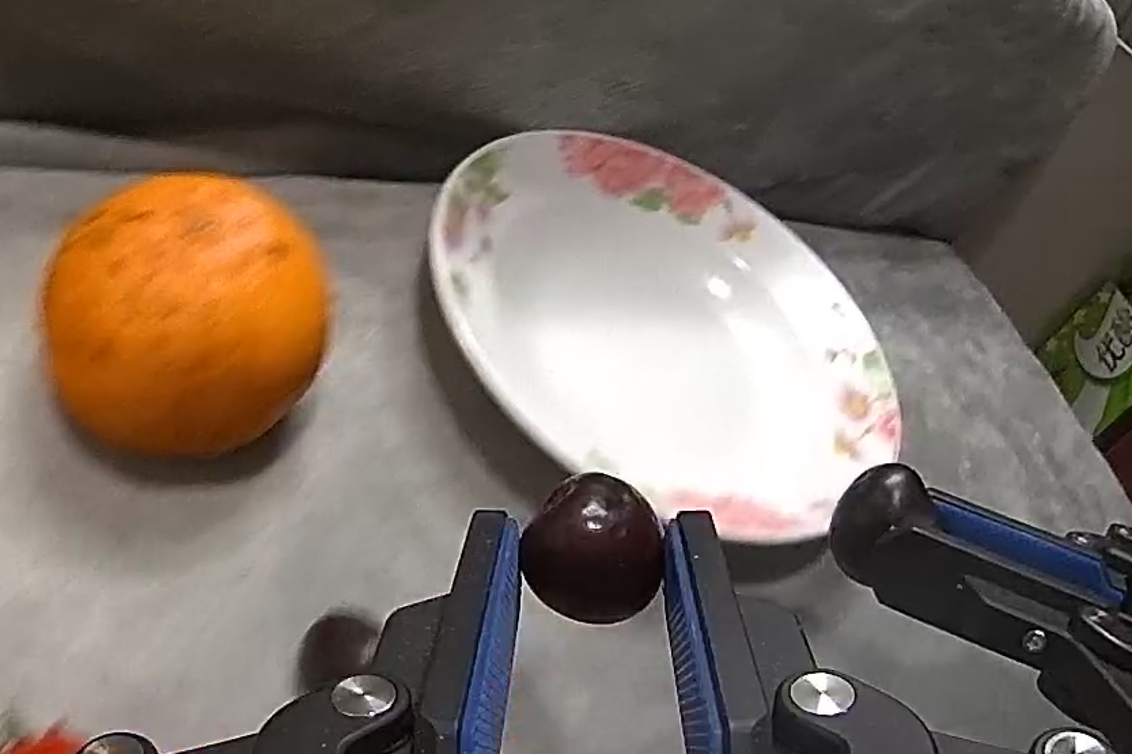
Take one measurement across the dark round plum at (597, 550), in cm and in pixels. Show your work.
Real span ≈ 2.2 cm
Edges: (551, 609), (641, 496)
Span in pixels = √((641 − 551)² + (609 − 496)²) = 144 px
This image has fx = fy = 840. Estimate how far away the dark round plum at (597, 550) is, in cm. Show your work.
Distance from the camera = focal length × real span ÷ span in pixels = 840 × 2.2 ÷ 144 = 12.8 cm
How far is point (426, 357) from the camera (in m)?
0.25
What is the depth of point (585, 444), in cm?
23.4
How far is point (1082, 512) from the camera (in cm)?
36.8
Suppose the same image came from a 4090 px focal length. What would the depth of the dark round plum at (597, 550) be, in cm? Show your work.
Distance from the camera = focal length × real span ÷ span in pixels = 4090 × 2.2 ÷ 144 = 62.5 cm
